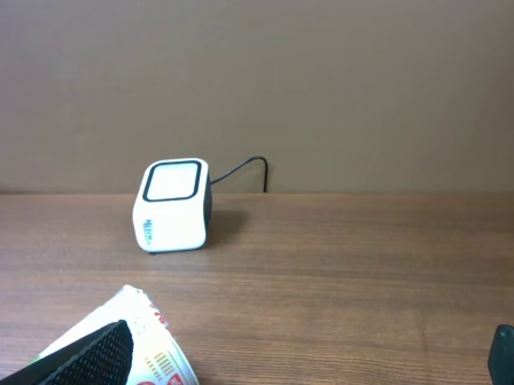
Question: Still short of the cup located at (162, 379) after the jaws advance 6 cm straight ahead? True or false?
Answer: true

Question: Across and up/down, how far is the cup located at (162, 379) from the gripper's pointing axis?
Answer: It's 97 mm left and 132 mm down in the gripper's frame.

